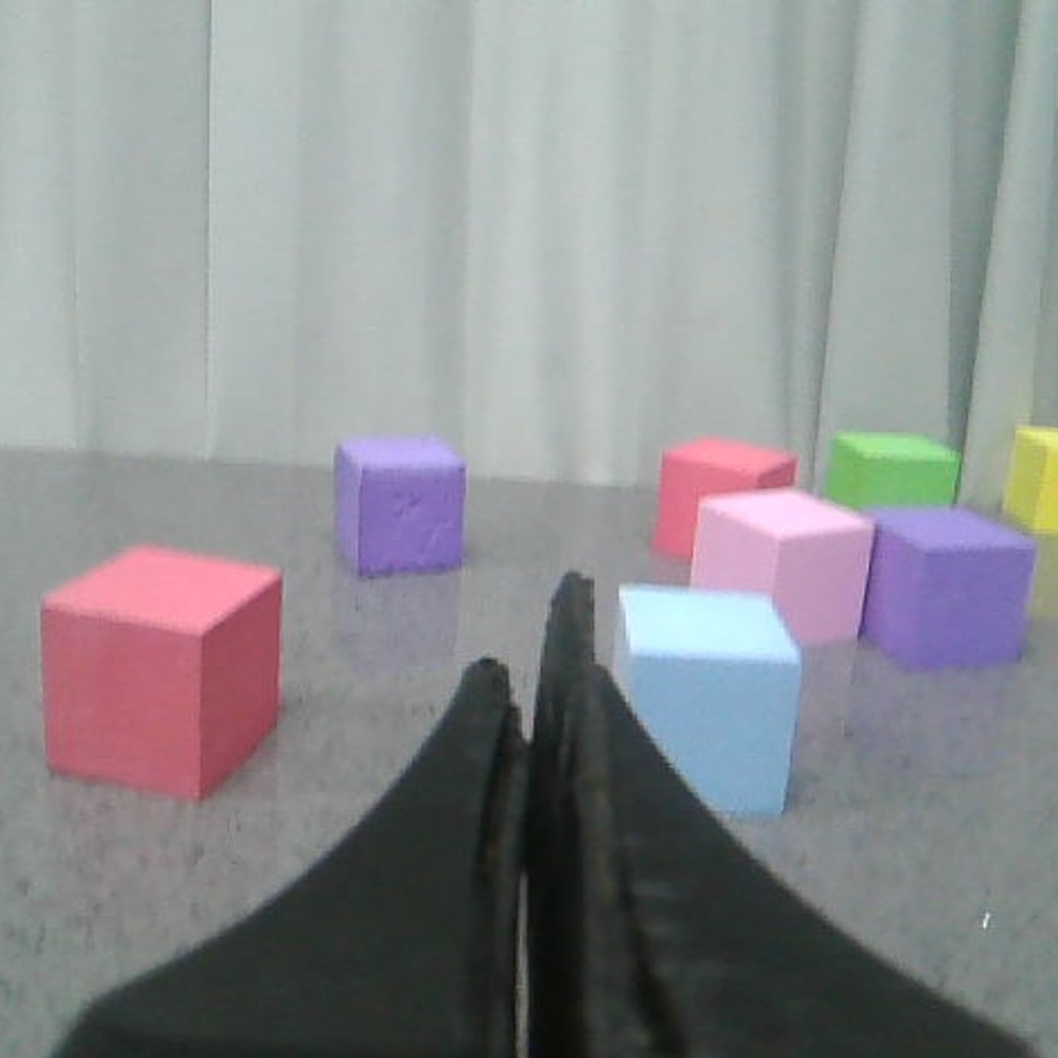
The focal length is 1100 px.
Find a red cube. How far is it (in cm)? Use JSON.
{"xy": [165, 640], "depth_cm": 36.2}
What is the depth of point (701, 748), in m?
0.384
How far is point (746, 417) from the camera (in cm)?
80.1
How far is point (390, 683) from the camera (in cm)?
47.0
